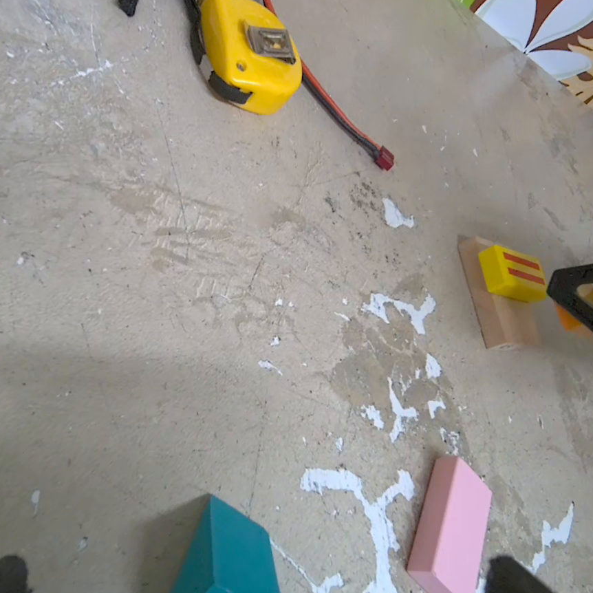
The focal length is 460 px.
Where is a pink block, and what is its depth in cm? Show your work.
Position in the image: (459, 498)
Edge pixels: (417, 526), (484, 540)
Size in the image = √((484 − 417)² + (540 − 526)²) = 68 px
True size ≈ 3.5 cm
Distance from the camera = focal length × true size / size in the image = 460 × 3.5 / 68 = 23.7 cm
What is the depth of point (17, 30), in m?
0.20
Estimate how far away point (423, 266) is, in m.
0.31
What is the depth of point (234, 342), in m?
0.20
